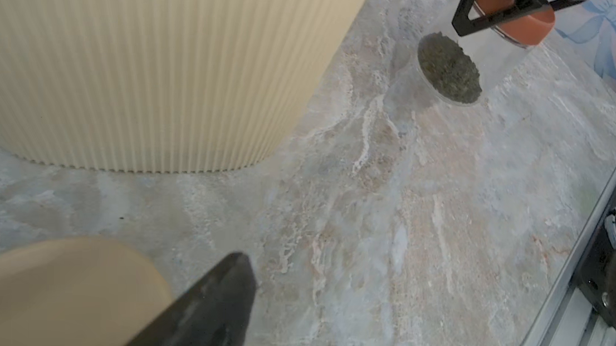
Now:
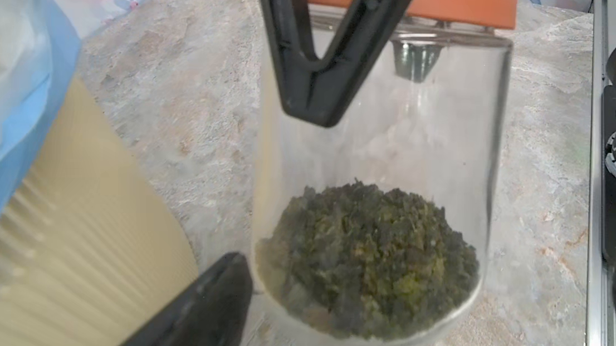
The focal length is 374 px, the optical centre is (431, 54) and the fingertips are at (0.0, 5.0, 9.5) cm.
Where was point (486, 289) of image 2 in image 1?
[486, 231]
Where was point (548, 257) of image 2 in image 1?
[536, 246]
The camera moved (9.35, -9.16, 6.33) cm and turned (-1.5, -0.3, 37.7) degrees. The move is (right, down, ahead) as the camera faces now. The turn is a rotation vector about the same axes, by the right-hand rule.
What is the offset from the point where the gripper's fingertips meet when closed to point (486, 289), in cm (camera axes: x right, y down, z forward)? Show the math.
Match in image 1: (486, 231)
Lens distortion: small
Corrected for the turn = (486, 231) rotated by (1.5, 0.3, -37.7) degrees = (580, 150)
Parallax in y = 150 − 289 = -139 px
Pixels from centre = 150 − 54 = 96 px
Depth = (focal length × move down − pixels from centre × move ahead) / parallax = (374 × (-9.16) − 96 × 6.33) / (-139) = (-3425.84 − 607.68) / (-139) = -4033.52 / (-139) = 29.0 cm
Right of the camera ≈ 4.3 cm
Down from the camera ≈ 17.0 cm
Offset = (right, down, depth) − fingertips = (4.3, 17.0, 29.0) − (0.0, 5.0, 9.5) = (4.3, 12.0, 19.5) cm
Between the fingers? no
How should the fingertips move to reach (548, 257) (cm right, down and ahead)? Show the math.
Match in image 1: (536, 246)
Lens distortion: small
Corrected for the turn = (536, 246) rotated by (1.5, 0.3, -37.7) degrees = (629, 131)
Parallax in y = 131 − 257 = -126 px
Pixels from centre = 131 − 54 = 77 px
Depth = (focal length × move down − pixels from centre × move ahead) / parallax = (374 × (-9.16) − 77 × 6.33) / (-126) = (-3425.84 − 487.41) / (-126) = -3913.25 / (-126) = 31.1 cm
Right of the camera ≈ 9.8 cm
Down from the camera ≈ 15.8 cm
Offset = (right, down, depth) − fingertips = (9.8, 15.8, 31.1) − (0.0, 5.0, 9.5) = (9.8, 10.8, 21.6) cm
Between the fingers? no
